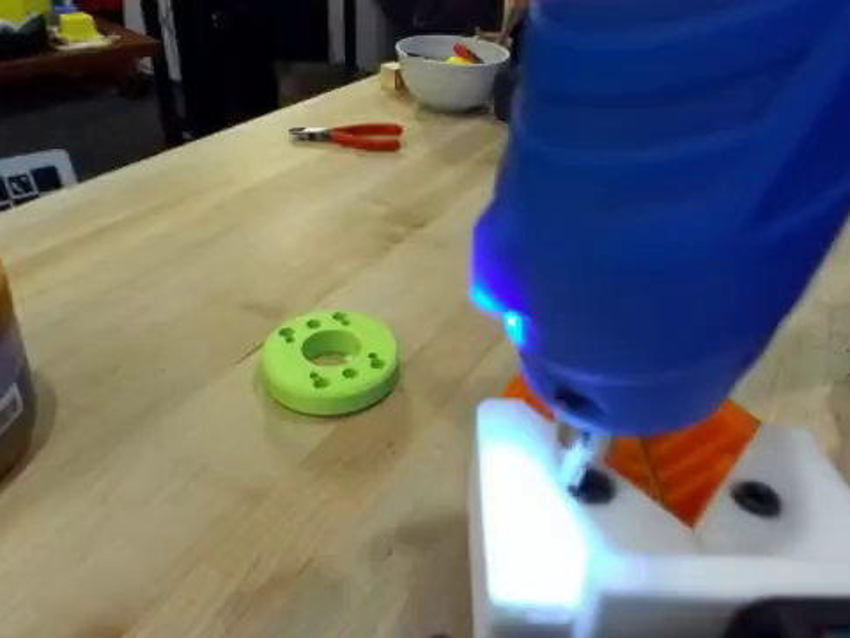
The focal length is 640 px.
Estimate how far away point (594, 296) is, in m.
0.098
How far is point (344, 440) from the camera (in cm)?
38.2
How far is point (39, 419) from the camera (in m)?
0.381
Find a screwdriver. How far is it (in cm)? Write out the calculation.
Location: (684, 195)
Opposite edges: (521, 65), (829, 243)
Size in the image = sqrt((829 - 521)**2 + (243 - 65)**2) = 356 px
Physical size ~ 5.1 cm
Distance = focal length * physical size / size in the image = 640 * 5.1 / 356 = 9.2 cm
